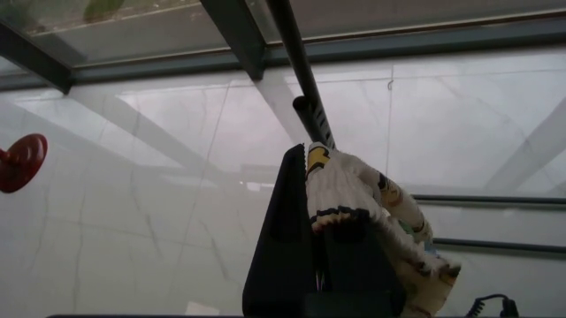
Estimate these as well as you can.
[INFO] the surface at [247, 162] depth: 48.7 inches
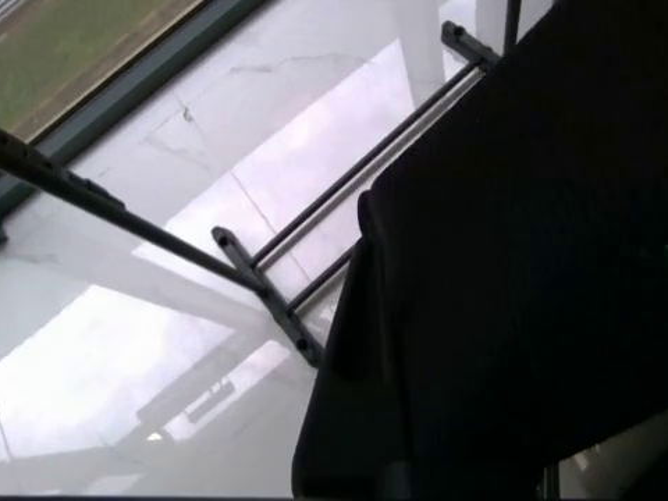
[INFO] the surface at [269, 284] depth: 38.0 inches
